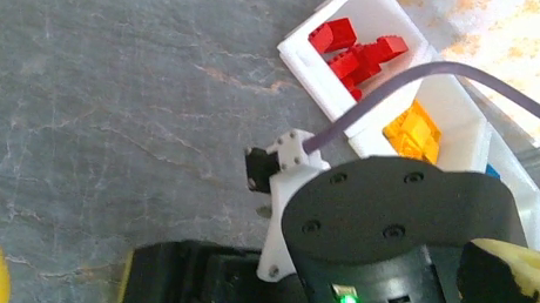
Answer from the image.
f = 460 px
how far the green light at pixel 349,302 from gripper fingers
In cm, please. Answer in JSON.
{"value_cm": 5.9}

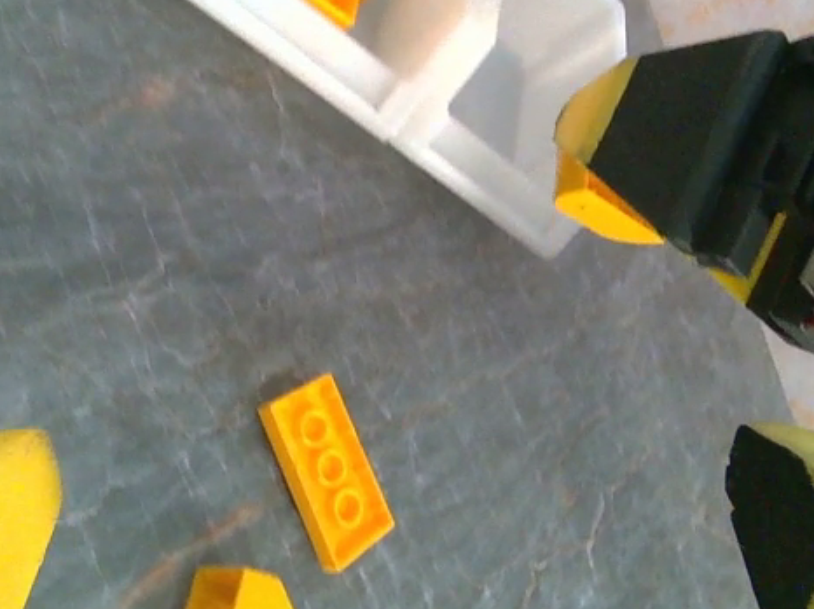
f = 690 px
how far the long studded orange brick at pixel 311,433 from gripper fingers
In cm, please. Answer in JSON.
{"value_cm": 17.9}

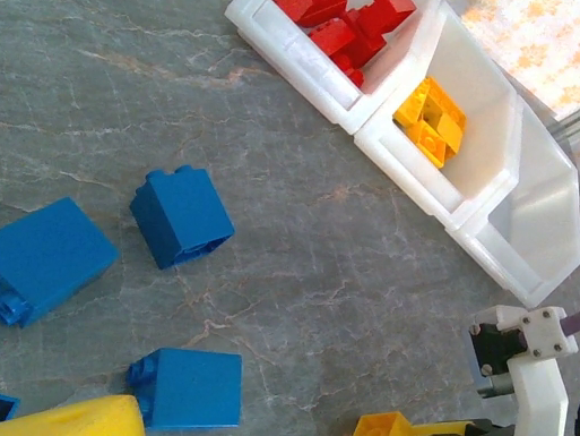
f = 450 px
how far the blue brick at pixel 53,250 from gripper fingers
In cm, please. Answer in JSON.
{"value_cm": 14.7}

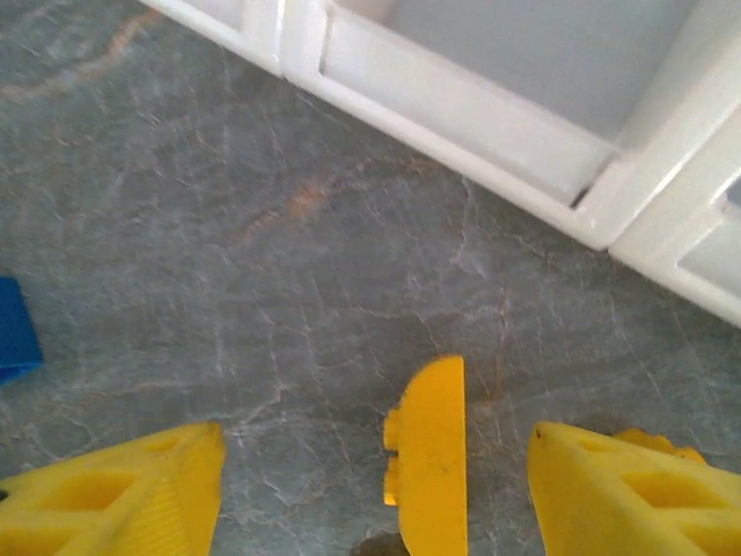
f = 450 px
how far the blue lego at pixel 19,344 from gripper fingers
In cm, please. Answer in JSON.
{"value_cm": 15.9}

